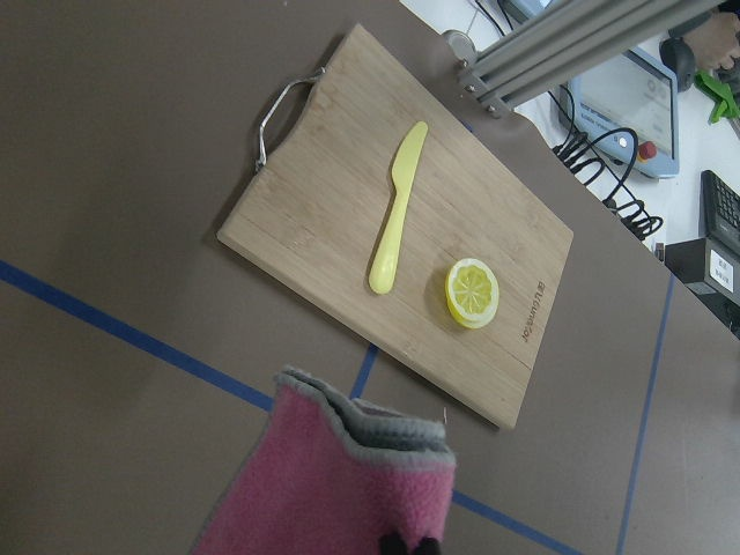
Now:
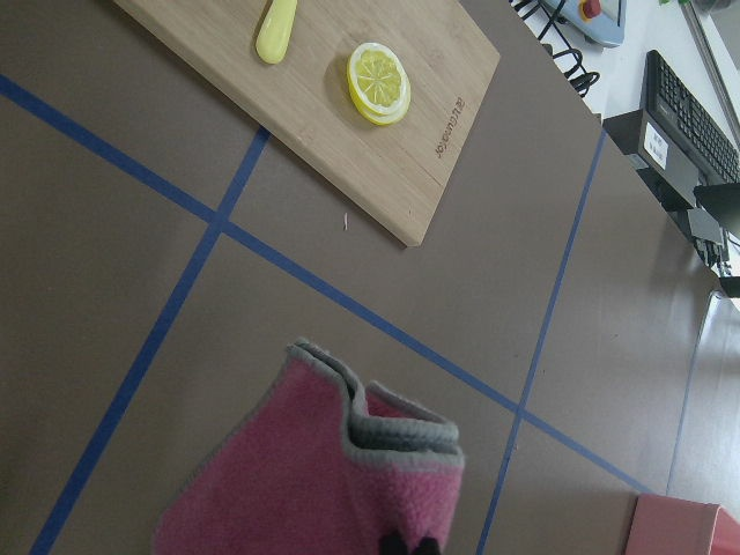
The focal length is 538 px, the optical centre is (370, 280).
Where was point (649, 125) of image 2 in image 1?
[713, 252]
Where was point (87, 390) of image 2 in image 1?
out of view
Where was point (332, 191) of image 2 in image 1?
[433, 389]
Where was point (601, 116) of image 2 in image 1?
[663, 245]
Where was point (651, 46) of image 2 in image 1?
[705, 166]
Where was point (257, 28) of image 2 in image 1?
[369, 264]
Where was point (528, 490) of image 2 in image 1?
out of view
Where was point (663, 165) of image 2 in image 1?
[730, 288]
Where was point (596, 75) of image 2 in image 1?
[659, 220]
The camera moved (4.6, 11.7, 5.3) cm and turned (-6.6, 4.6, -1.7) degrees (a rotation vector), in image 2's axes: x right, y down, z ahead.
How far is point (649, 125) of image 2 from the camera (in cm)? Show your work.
In image 1: (713, 252)
Lens distortion: small
With the camera's turn undone = (713, 252) rotated by (6.6, -4.6, 1.7) degrees = (660, 201)
Parallax in y = 201 - 125 = 76 px
Pixels from centre = 201 - 280 = -79 px
Depth = (focal length * move down - pixels from centre * move ahead) / parallax = (538 * 11.7 - (-79) * 5.3) / 76 = (6294.6 - (-418.7)) / 76 = 6713.3 / 76 = 88.3 cm
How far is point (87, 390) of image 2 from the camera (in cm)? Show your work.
In image 1: out of view, so can't triangulate
Depth by eye ~ 33.0 cm
